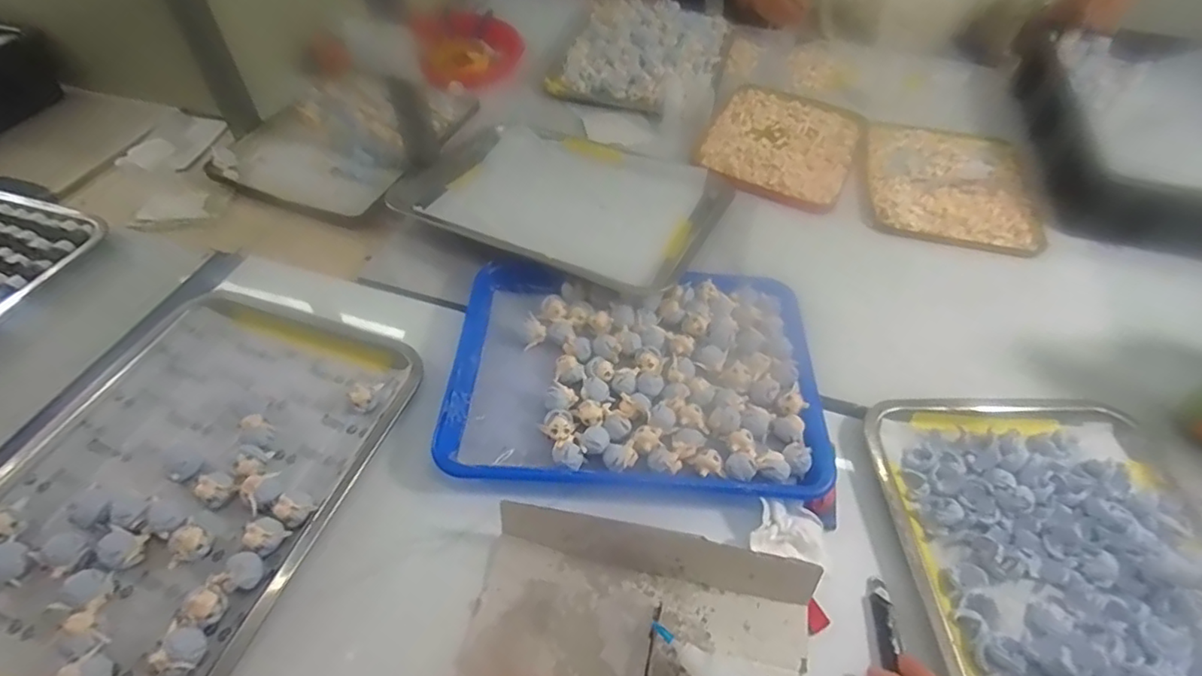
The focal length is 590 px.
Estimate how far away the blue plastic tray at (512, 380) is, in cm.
55.4
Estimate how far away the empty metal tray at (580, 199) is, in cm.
71.4
